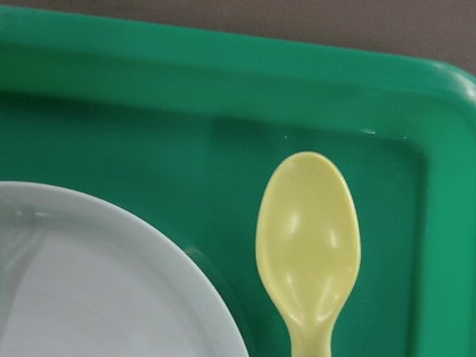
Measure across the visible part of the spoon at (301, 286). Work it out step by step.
Real size ≈ 3.1 cm
Opposite edges: (263, 286), (354, 286)
Size in pixels = 354 - 263 = 91 px
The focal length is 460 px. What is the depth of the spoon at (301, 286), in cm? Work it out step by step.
Depth = focal length · real size / size in pixels = 460 · 3.1 / 91 = 15.7 cm
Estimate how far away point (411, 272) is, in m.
0.191
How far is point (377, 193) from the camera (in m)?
0.195
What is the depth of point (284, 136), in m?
0.196
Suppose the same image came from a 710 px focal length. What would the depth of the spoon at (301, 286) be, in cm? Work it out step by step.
Depth = focal length · real size / size in pixels = 710 · 3.1 / 91 = 24.2 cm
